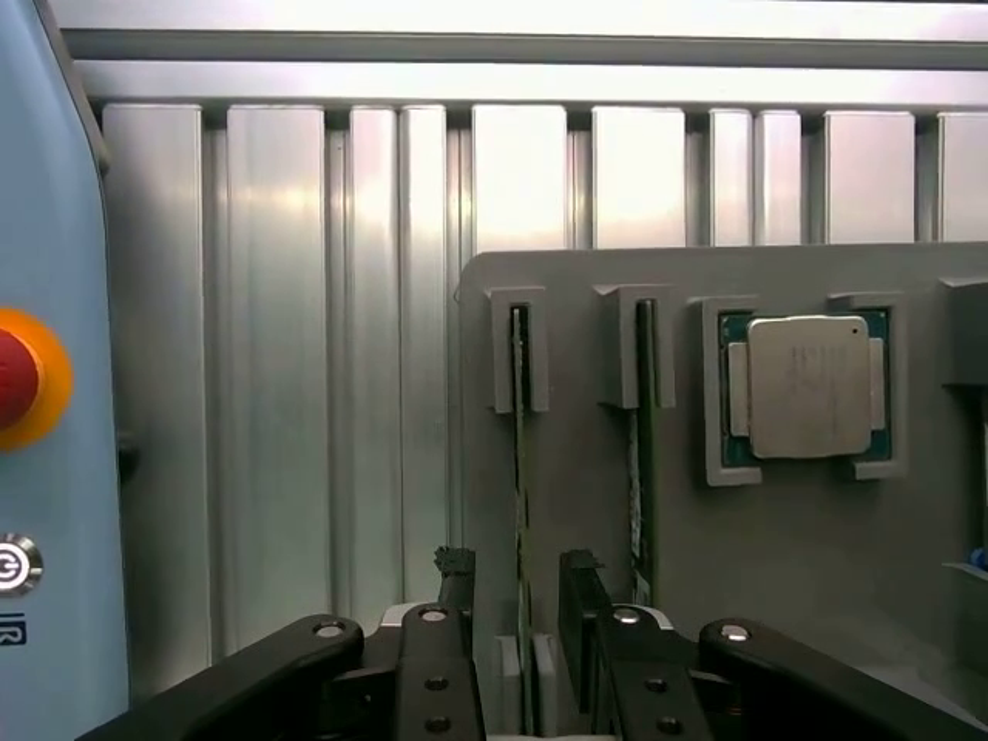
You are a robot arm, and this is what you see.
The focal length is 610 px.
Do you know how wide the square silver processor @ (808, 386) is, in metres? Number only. 0.038
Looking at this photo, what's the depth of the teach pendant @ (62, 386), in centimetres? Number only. 15.7
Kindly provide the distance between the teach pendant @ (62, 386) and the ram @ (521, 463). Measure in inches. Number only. 4.9
